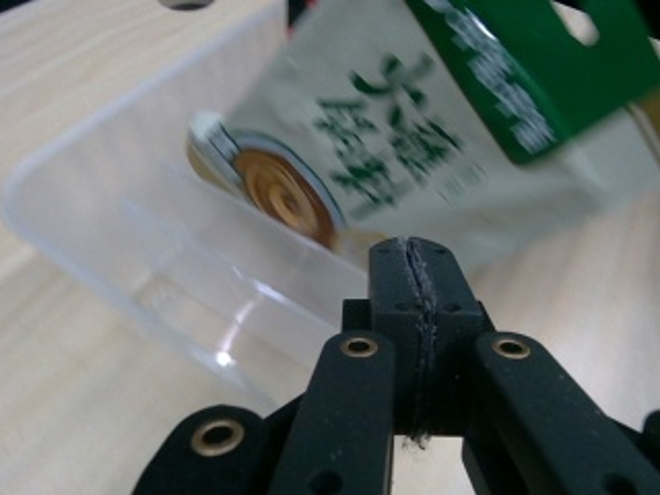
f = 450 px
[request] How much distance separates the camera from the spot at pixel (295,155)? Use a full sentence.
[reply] In this image, the depth of the spot at pixel (295,155) is roughly 18.1 cm.
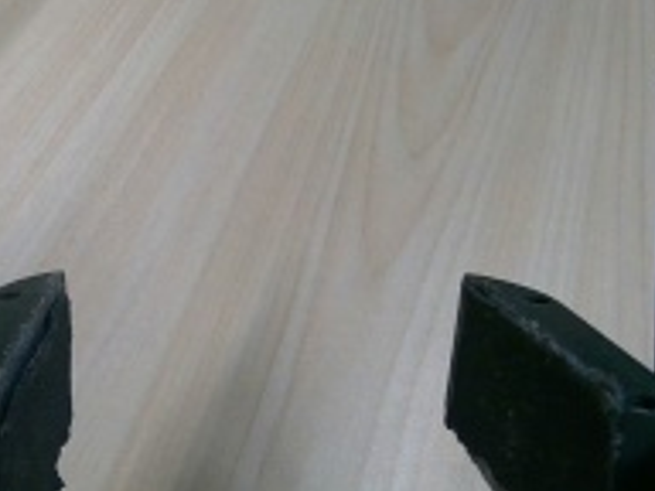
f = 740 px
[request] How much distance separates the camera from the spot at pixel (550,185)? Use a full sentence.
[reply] In this image, the depth of the spot at pixel (550,185) is roughly 20.8 cm.
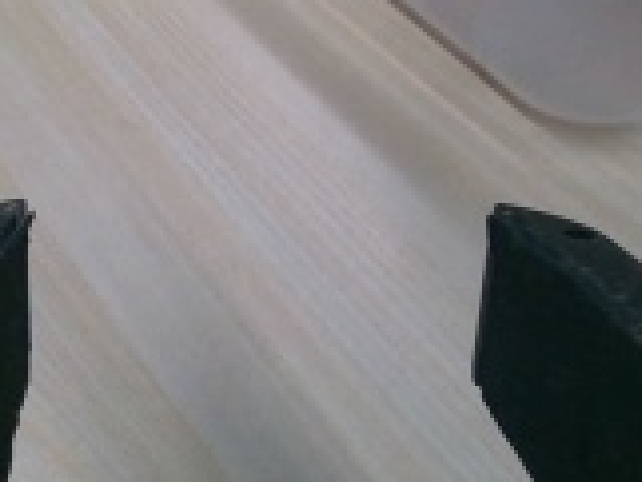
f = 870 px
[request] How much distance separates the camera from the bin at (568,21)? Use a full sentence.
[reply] In this image, the depth of the bin at (568,21) is roughly 16.0 cm.
